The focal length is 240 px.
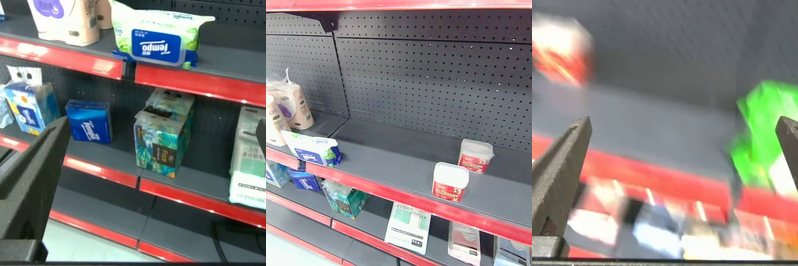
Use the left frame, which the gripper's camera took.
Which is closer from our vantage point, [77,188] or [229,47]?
[229,47]

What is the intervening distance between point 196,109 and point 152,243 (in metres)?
0.543

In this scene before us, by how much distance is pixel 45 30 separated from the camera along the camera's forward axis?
560 mm

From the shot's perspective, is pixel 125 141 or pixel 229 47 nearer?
pixel 229 47

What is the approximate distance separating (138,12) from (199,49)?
176mm

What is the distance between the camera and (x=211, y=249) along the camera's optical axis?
914 millimetres

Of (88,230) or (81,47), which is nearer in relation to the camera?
(81,47)

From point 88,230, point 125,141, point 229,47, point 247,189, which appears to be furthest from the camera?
point 88,230

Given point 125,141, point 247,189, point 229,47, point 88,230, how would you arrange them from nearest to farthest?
point 229,47 < point 247,189 < point 125,141 < point 88,230

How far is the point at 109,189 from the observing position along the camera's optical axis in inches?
44.86

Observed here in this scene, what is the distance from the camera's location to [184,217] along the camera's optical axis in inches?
39.84

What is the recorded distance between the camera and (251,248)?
2.980 ft

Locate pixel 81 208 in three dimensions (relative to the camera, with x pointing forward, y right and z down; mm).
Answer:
(1071, -227, 331)

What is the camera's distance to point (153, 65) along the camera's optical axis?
1.587ft

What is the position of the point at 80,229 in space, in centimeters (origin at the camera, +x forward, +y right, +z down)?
(112.8, -24.6, 44.5)

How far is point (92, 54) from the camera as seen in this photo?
0.521 metres

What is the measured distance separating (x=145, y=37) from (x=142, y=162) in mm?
416

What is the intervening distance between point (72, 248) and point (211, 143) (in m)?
0.752

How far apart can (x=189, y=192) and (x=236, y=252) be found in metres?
0.418

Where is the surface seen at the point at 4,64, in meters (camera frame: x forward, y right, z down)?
(1.094, -0.566, -0.306)

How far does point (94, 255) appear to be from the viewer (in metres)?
1.040

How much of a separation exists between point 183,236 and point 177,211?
4.52 inches

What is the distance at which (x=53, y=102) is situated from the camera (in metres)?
0.875
